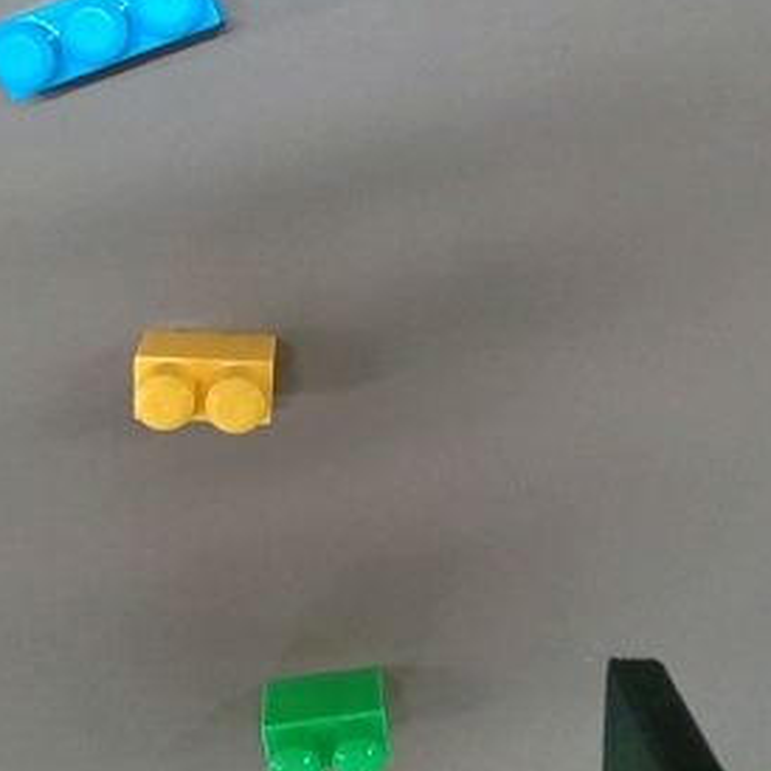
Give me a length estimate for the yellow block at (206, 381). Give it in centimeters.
6.3 centimeters.

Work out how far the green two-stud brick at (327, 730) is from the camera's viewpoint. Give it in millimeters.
539 millimeters.

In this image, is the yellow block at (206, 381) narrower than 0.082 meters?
Yes.

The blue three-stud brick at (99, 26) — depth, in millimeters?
437 millimeters.

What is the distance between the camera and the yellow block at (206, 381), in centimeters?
48.6 centimeters.

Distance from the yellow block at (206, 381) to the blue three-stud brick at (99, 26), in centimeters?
15.9 centimeters.

